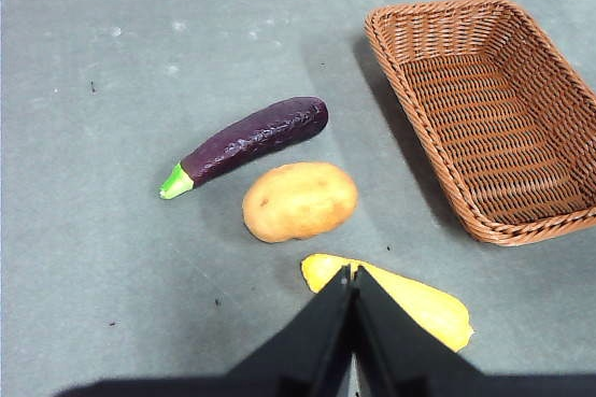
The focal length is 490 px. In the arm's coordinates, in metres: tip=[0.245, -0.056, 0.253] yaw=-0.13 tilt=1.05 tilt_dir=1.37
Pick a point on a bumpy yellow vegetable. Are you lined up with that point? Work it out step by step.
Bumpy yellow vegetable: at (414, 302)
Going straight down, the gripper lands: below the image
Error right in the image ≈ 0.070 m
Error up in the image ≈ 0.093 m
Image right, in the arm's axes = (cos(yaw), sin(yaw)) = (cos(-0.13), sin(-0.13)) = (0.992, -0.130)
Image up, in the arm's axes = (-sin(yaw), cos(yaw)) = (0.130, 0.992)
Move = error right × image right + error up × image up = 0.070 × (0.992, -0.130) + 0.093 × (0.130, 0.992) = (0.082, 0.083) m
Target = tip + move = (0.245, -0.056) + (0.082, 0.083) = (0.327, 0.027) m
Length of the move = √(0.082² + 0.083²) = 0.117 m
Lined up (within 0.02 m)? 0.117 ≥ 0.02, so no
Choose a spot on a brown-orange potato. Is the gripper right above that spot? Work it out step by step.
Brown-orange potato: at (299, 201)
Going straight down, the gripper lands: below the image
Error right in the image ≈ -0.019 m
Error up in the image ≈ 0.166 m
Image right, in the arm's axes = (cos(yaw), sin(yaw)) = (cos(-0.13), sin(-0.13)) = (0.992, -0.130)
Image up, in the arm's axes = (-sin(yaw), cos(yaw)) = (0.130, 0.992)
Move = error right × image right + error up × image up = -0.019 × (0.992, -0.130) + 0.166 × (0.130, 0.992) = (0.003, 0.167) m
Target = tip + move = (0.245, -0.056) + (0.003, 0.167) = (0.248, 0.111) m
Length of the move = √(0.003² + 0.167²) = 0.167 m
Lined up (within 0.02 m)? 0.167 ≥ 0.02, so no
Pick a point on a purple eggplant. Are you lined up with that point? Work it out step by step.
Purple eggplant: at (250, 142)
Going straight down, the gripper lands: below the image
Error right in the image ≈ -0.068 m
Error up in the image ≈ 0.240 m
Image right, in the arm's axes = (cos(yaw), sin(yaw)) = (cos(-0.13), sin(-0.13)) = (0.992, -0.130)
Image up, in the arm's axes = (-sin(yaw), cos(yaw)) = (0.130, 0.992)
Move = error right × image right + error up × image up = -0.068 × (0.992, -0.130) + 0.240 × (0.130, 0.992) = (-0.036, 0.247) m
Target = tip + move = (0.245, -0.056) + (-0.036, 0.247) = (0.209, 0.191) m
Length of the move = √((-0.036)² + 0.247²) = 0.250 m
Lined up (within 0.02 m)? 0.250 ≥ 0.02, so no
